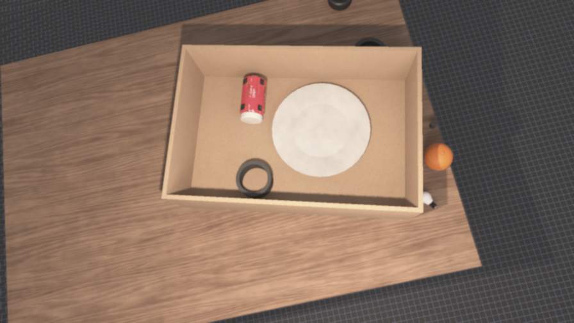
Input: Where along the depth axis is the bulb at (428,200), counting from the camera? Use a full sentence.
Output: The distance from the camera to the bulb at (428,200) is 105.1 cm.
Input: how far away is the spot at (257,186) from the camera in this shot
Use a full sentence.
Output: Measured from the camera, the spot at (257,186) is 112.7 cm away.
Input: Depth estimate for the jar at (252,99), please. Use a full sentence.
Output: The depth of the jar at (252,99) is 111.8 cm.
